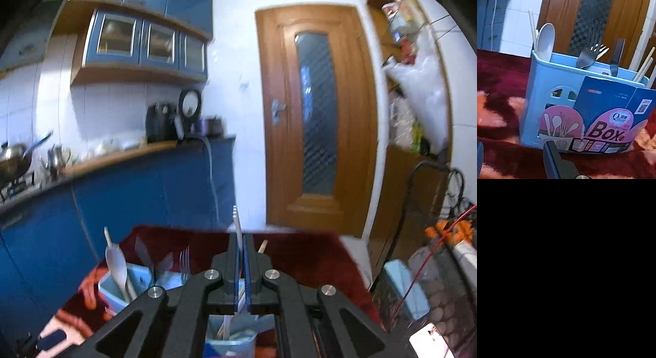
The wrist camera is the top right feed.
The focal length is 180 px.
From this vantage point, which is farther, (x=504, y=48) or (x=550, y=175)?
(x=504, y=48)

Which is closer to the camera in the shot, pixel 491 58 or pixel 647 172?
pixel 647 172

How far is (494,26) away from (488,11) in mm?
205

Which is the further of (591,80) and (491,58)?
(491,58)

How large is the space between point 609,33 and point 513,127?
1.386m

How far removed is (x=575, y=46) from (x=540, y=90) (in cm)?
136.4

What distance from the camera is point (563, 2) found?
53.12 inches

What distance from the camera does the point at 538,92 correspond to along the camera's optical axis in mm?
199

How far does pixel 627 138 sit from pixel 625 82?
0.095 meters

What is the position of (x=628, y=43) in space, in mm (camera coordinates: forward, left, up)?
(1478, -557, 389)

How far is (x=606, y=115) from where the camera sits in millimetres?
208

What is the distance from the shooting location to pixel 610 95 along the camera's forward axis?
0.194 m

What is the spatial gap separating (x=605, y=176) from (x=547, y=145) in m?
0.144

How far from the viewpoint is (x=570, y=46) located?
1.510 metres

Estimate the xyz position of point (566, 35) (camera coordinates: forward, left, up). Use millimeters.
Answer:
(1469, -12, 440)

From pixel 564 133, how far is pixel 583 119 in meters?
0.030

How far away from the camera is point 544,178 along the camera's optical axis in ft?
0.598

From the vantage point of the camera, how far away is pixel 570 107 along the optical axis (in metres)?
0.199

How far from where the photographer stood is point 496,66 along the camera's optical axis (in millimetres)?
388

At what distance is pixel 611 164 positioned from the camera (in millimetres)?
239

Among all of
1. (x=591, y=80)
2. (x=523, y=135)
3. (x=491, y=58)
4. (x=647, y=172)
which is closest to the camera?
(x=591, y=80)

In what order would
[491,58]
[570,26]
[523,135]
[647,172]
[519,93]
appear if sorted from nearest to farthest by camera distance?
1. [523,135]
2. [647,172]
3. [519,93]
4. [491,58]
5. [570,26]

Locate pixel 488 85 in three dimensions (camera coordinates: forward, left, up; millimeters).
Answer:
(307, 141, 8)
